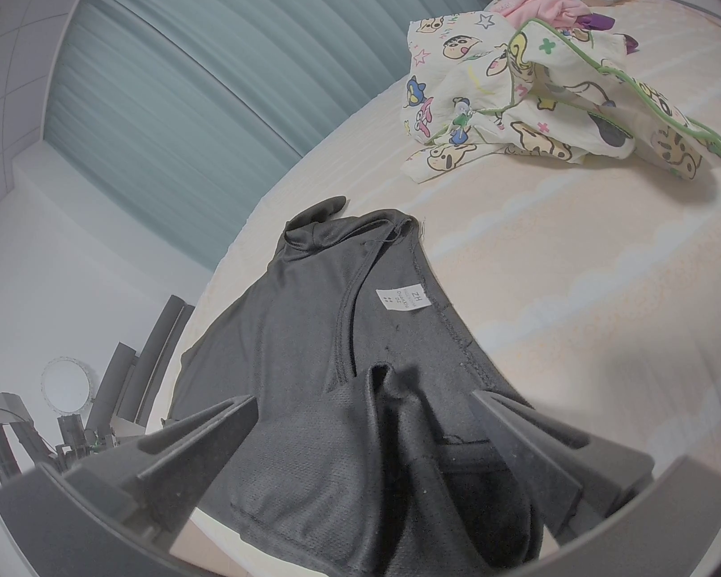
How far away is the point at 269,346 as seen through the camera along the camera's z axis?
0.789ft

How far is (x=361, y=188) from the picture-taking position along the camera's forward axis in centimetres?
32.3

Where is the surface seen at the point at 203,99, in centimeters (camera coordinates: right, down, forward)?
(-103.9, -124.8, 106.9)

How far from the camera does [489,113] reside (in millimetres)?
155

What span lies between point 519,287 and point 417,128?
23.8 centimetres

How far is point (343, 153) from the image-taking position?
54.0cm

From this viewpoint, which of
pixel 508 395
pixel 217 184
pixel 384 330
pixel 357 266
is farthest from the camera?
pixel 217 184

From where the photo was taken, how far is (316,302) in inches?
8.91

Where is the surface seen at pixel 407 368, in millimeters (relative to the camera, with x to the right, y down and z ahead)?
(27, 46, 130)

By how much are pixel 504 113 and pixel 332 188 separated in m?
0.333

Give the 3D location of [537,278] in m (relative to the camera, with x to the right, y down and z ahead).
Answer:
(0.095, -0.005, 0.106)

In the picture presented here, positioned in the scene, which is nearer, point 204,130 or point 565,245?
point 565,245

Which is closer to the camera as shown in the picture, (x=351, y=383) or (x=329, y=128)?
(x=351, y=383)

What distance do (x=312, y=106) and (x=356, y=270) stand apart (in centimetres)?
149.4

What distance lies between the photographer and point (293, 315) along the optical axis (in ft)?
0.795

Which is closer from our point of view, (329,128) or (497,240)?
(497,240)

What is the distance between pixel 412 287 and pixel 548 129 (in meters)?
0.141

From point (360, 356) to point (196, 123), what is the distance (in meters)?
1.952

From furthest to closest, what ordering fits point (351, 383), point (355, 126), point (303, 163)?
point (303, 163), point (355, 126), point (351, 383)

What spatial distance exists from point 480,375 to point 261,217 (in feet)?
3.007

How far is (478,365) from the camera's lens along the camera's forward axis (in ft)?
0.343

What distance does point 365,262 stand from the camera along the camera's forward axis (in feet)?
0.684

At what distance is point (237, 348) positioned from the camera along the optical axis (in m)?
0.300
